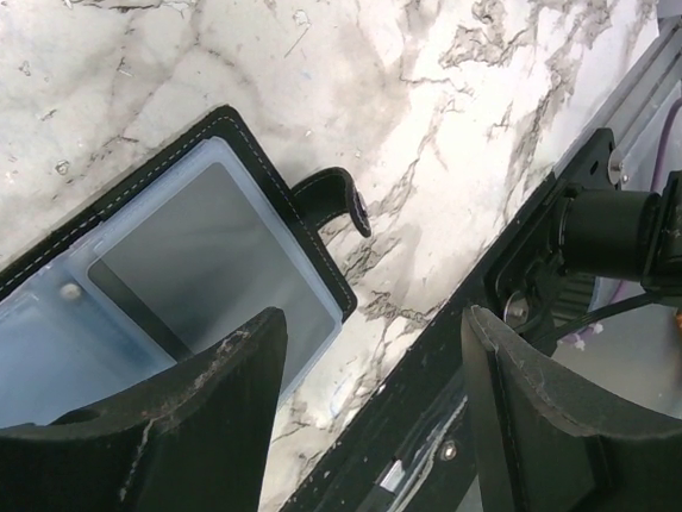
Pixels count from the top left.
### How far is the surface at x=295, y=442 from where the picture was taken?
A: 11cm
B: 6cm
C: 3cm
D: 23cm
D

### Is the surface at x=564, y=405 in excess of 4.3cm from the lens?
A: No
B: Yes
B

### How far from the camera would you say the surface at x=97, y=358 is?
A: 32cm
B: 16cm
B

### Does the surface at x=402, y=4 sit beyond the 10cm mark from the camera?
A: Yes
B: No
A

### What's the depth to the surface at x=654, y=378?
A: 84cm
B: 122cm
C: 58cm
C

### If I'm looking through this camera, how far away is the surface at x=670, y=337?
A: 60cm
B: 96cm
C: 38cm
A

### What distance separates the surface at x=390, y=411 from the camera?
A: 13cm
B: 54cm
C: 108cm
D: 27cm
D

